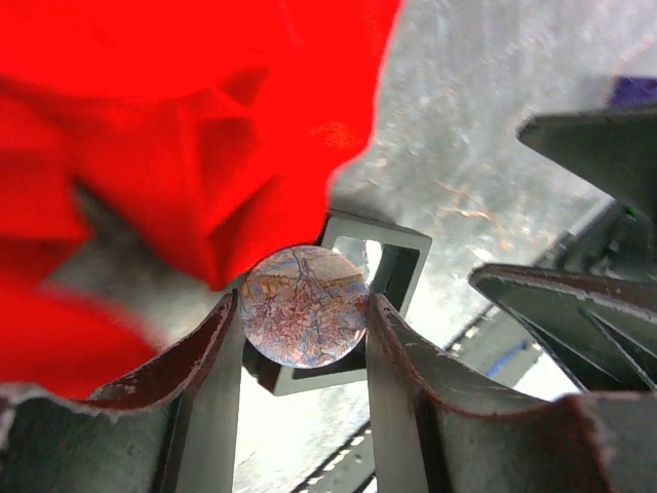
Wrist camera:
What is the distance between the brooch @ (304, 306) and the surface at (159, 143), measured point to point? [cm] A rough figure will do. Number only.
=> 6
The brooch @ (304, 306) vs the surface at (517, 51), which is nearer the lens?
=> brooch @ (304, 306)
What is the distance between the surface at (517, 51) and the surface at (89, 255), measured point to point? [cm] A rough figure will do. Number only.
=> 22
From the camera, how far is the surface at (89, 255)? [cm] A rough figure will do. Number only.
=> 12
How do the surface at (300, 214) and the surface at (159, 143) compare, which is closer to the camera?
=> surface at (159, 143)
